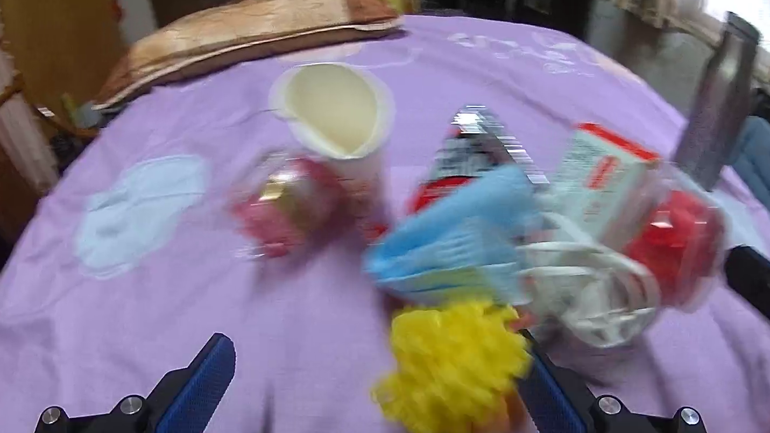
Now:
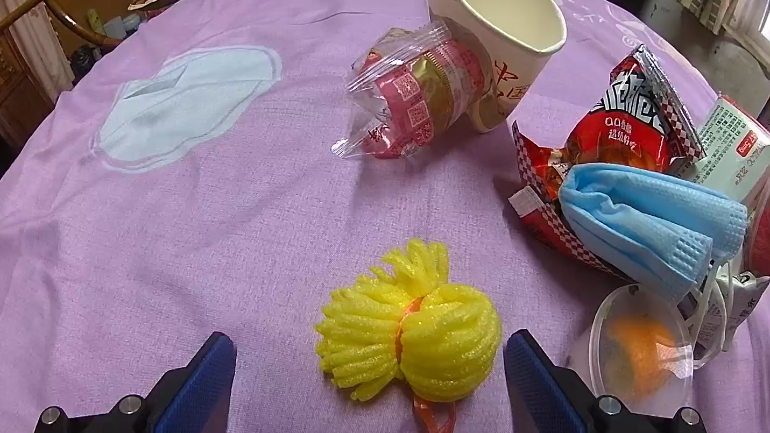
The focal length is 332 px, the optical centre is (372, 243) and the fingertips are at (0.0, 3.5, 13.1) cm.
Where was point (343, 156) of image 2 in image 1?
[245, 259]
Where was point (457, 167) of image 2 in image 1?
[332, 255]
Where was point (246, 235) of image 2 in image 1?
[180, 327]
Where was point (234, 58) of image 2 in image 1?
[172, 169]
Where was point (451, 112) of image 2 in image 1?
[315, 213]
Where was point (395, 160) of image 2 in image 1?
[283, 257]
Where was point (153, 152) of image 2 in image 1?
[115, 261]
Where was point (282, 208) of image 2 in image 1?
[202, 306]
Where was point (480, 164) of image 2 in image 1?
[351, 248]
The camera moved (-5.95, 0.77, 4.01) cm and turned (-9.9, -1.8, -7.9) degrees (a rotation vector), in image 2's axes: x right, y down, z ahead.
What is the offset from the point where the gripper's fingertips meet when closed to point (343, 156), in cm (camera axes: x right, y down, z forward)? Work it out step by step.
Match in image 1: (245, 259)
Lens distortion: too large to triangulate
Estimated depth ≈ 16.2 cm
Right of the camera = (x - centre x) * depth / focal length = (343 - 372) * 16.2 / 332 = -1.4 cm
Down from the camera = (y - centre y) * depth / focal length = (156 - 243) * 16.2 / 332 = -4.2 cm
Offset = (right, down, depth) - fingertips = (-1.4, -4.2, 16.2) - (0.0, 3.5, 13.1) = (-1.4, -7.7, 3.1) cm
Would closing now pinch that exact spot? no
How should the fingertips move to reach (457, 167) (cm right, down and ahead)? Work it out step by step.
Match in image 1: (332, 255)
Lens distortion: small
With the camera's turn undone = (332, 255) rotated by (9.9, 1.8, 7.9) degrees = (345, 193)
Disparity in x = 345 - 457 = -112 px
Pixels from centre = 345 - 372 = -27 px
Depth = (focal length * move right - pixels from centre * move ahead) / disparity = (332 * (-5.95) - (-27) * 4.01) / (-112) = (-1975.4 - (-108.27)) / (-112) = -1867.13 / (-112) = 16.7 cm
Right of the camera ≈ 4.4 cm
Down from the camera ≈ -4.0 cm
Offset = (right, down, depth) - fingertips = (4.4, -4.0, 16.7) - (0.0, 3.5, 13.1) = (4.4, -7.5, 3.6) cm
Would closing now pinch that exact spot? no
